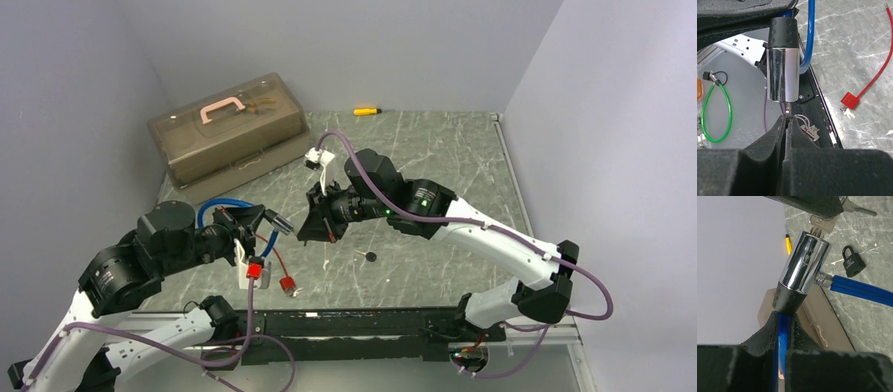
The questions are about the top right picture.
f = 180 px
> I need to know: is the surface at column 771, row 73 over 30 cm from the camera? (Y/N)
N.
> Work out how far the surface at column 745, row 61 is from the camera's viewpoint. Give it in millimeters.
It's roughly 649 mm from the lens.
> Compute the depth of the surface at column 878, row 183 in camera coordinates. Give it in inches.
Roughly 1.2 in.
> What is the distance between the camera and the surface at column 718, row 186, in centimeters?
2.9 cm from the camera.
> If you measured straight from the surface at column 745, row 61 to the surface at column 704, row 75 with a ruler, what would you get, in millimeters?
roughly 231 mm
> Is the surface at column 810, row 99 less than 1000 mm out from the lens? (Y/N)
Y.
